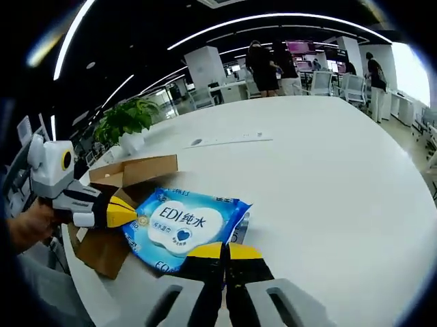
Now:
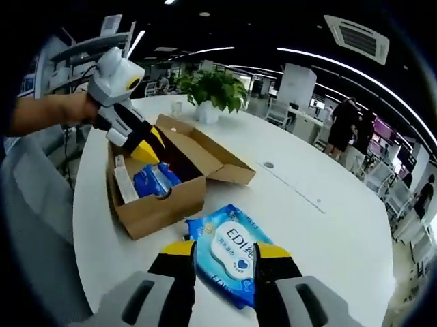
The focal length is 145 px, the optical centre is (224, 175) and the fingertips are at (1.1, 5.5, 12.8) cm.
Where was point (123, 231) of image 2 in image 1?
[105, 277]
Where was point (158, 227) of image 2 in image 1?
[124, 254]
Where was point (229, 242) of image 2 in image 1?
[164, 221]
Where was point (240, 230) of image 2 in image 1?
[173, 205]
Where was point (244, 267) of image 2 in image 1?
[185, 237]
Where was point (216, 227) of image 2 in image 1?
[150, 215]
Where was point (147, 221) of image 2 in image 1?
[107, 254]
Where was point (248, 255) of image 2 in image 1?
[186, 222]
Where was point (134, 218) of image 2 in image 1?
[95, 257]
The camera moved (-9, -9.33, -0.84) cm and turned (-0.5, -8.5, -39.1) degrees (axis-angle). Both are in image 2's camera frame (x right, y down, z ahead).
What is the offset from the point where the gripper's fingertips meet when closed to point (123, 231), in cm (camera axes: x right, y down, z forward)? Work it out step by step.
Same point in image 1: (105, 277)
Lens distortion: too large to triangulate
Estimated depth ≈ 20.6 cm
Right of the camera ≈ -18.7 cm
Down from the camera ≈ 10.5 cm
Offset = (right, down, depth) − fingertips = (-18.7, 10.5, 20.6) − (1.1, 5.5, 12.8) = (-19.8, 5.0, 7.8) cm
Between the fingers? no
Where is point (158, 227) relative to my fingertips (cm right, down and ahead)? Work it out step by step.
Same point in image 1: (124, 254)
Lens distortion: too large to triangulate
Estimated depth ≈ 22.8 cm
Right of the camera ≈ -11.8 cm
Down from the camera ≈ 9.3 cm
Offset = (right, down, depth) − fingertips = (-11.8, 9.3, 22.8) − (1.1, 5.5, 12.8) = (-12.9, 3.8, 10.0) cm
Between the fingers? no
